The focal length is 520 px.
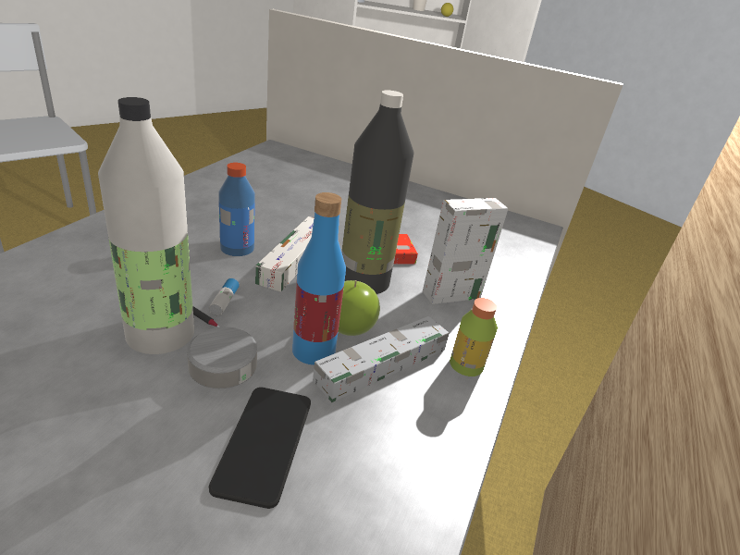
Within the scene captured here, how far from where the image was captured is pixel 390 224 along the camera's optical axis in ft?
2.56

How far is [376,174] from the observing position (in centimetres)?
73.0

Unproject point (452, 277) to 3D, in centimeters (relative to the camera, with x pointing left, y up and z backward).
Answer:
(-13.3, -0.1, -82.6)

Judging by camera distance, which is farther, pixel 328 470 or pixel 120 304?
pixel 120 304

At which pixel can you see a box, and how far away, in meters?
(463,249), 0.800 meters

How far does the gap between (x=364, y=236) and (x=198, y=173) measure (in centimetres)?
55.0

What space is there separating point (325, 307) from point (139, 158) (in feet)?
0.87

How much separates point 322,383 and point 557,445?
4.473ft

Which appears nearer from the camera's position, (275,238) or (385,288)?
(385,288)

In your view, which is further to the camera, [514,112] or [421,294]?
[514,112]

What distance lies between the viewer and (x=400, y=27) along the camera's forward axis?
8.290 ft

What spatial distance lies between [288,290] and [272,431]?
0.942 ft

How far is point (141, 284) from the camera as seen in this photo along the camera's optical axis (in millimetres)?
608

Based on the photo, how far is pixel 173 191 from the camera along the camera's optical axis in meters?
0.57

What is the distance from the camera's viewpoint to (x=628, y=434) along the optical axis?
0.93 m

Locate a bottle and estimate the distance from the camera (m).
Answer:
(474, 339), 0.677 m

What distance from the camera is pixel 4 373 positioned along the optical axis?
2.001 ft

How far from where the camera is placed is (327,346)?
68.1cm

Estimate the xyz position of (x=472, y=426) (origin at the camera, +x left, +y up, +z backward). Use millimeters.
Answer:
(-126, -184, -637)
